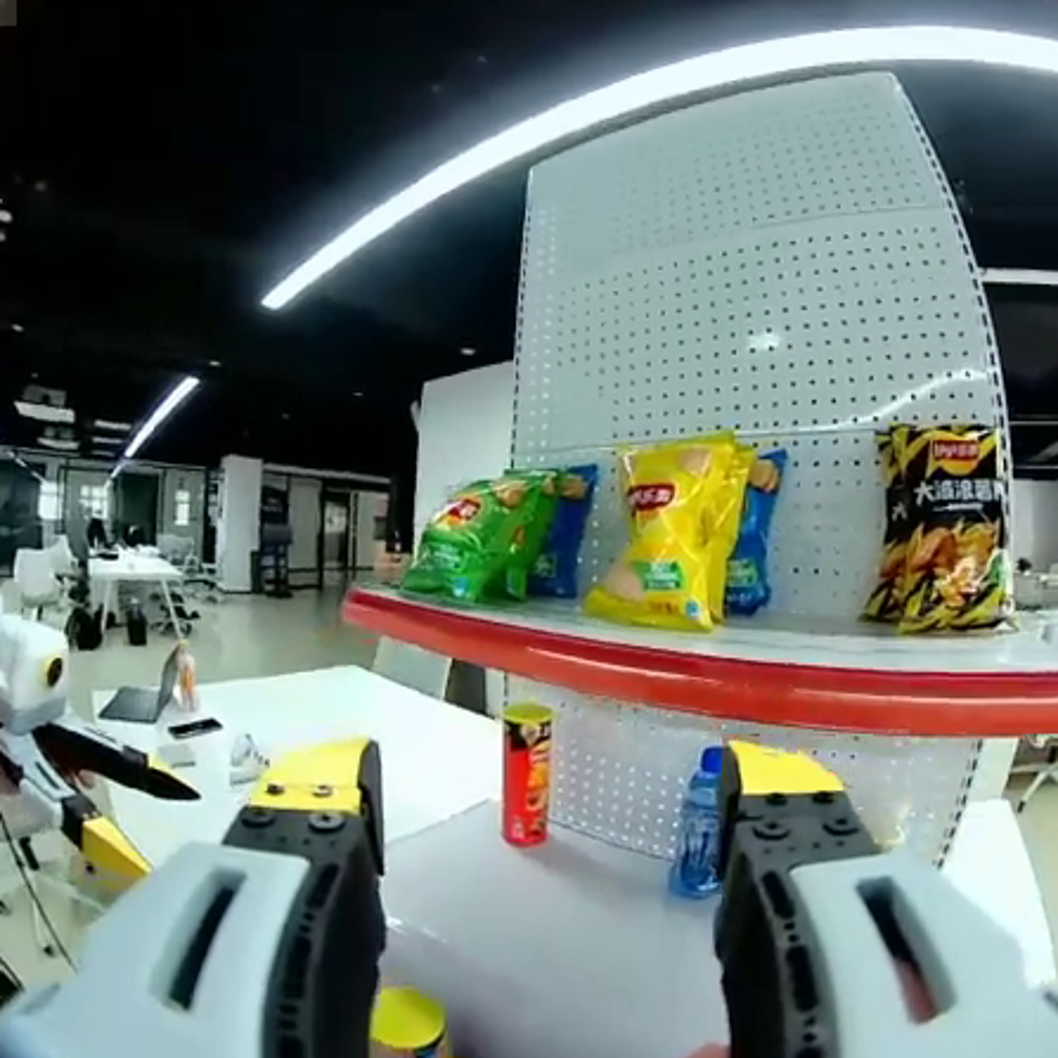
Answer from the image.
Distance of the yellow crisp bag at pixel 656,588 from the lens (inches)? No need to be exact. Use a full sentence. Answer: Relative to the camera, the yellow crisp bag at pixel 656,588 sits at a depth of 16 inches.
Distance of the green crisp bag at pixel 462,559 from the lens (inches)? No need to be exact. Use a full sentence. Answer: Relative to the camera, the green crisp bag at pixel 462,559 sits at a depth of 20 inches.
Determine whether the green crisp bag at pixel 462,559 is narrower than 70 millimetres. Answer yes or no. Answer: No
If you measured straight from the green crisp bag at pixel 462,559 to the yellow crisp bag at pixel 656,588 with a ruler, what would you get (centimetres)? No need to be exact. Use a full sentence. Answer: The segment joining the green crisp bag at pixel 462,559 and the yellow crisp bag at pixel 656,588 has a length of 21 centimetres.
